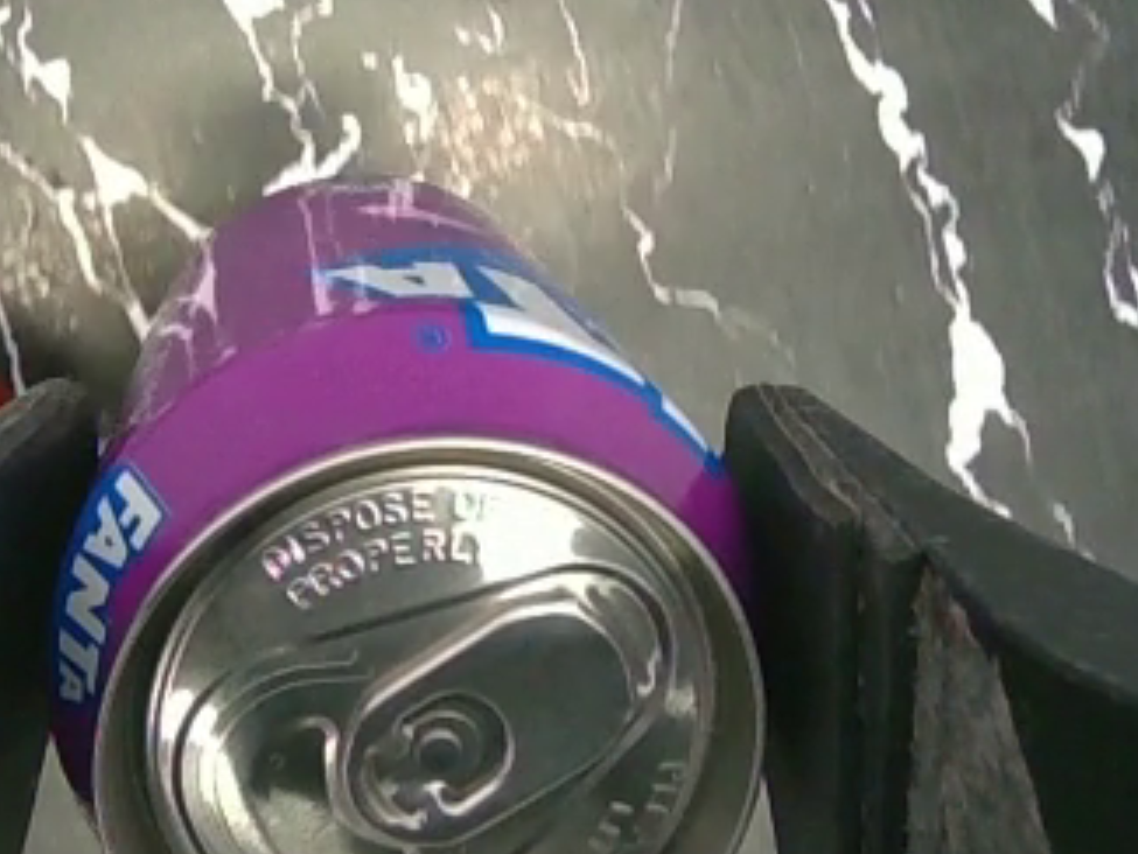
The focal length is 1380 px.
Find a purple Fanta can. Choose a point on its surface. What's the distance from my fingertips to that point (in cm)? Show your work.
Where the fingertips would meet: at (421, 410), depth: about 14.9 cm
Purple Fanta can: at (404, 670), depth: about 10.5 cm
Forward = object depth - fingertip depth = 10.5 - 14.9 = -4.4 cm
Right of the fingertips: about 0.1 cm
Down from the fingertips: about 1.5 cm
Straight-line distance = sqrt(forward^2 + right^2 + down^2) = sqrt((-4.4)^2 + 0.1^2 + 1.5^2) = 4.6 cm
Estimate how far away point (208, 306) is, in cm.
14.3
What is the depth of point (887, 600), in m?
0.100
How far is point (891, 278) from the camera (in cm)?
27.0
